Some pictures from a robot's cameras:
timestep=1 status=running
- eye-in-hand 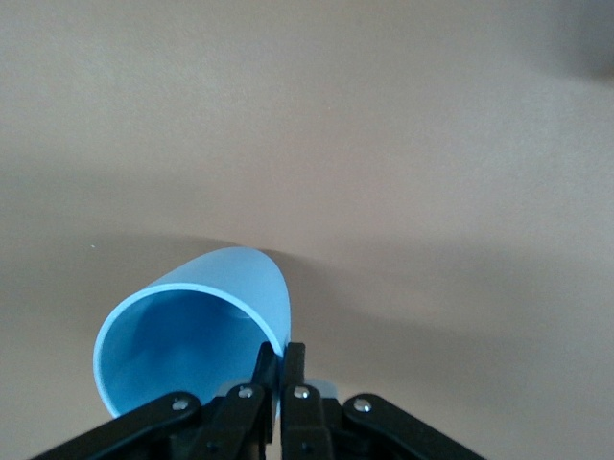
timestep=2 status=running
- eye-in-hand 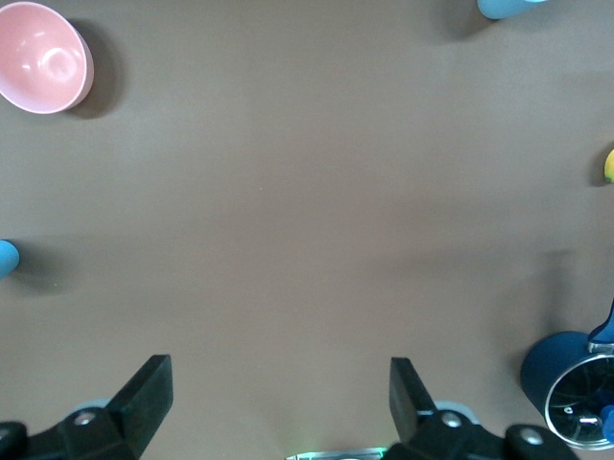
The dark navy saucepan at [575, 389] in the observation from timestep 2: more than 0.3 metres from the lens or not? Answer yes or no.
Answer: yes
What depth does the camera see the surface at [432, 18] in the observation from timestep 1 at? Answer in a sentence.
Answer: That's 0.232 metres.
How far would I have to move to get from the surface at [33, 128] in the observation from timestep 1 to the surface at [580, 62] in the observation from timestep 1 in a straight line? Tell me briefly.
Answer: Straight line: 0.363 metres.
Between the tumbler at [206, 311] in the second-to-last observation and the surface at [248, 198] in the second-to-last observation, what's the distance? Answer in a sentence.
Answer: I get 0.080 metres.
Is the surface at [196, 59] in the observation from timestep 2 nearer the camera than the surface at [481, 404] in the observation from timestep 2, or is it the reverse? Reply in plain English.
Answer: Looks like the surface at [196, 59] in the observation from timestep 2.
